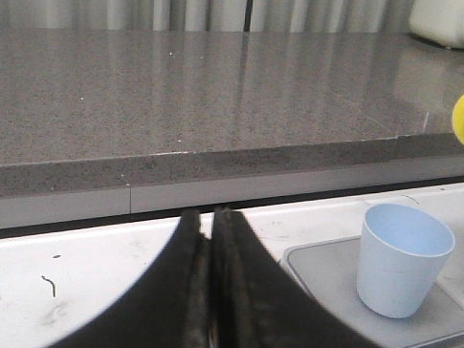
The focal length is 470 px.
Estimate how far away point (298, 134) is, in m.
0.642
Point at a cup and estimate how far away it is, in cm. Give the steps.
Location: (391, 283)
Edge pixels: (367, 305), (420, 211)
Apparent size = √((420 - 367)² + (305 - 211)²) = 108 px
True size ≈ 10.0 cm
Distance from the camera = focal length · true size / apparent size = 470 · 10.0 / 108 = 43.5 cm
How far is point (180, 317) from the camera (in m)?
0.071
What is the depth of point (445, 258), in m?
0.388
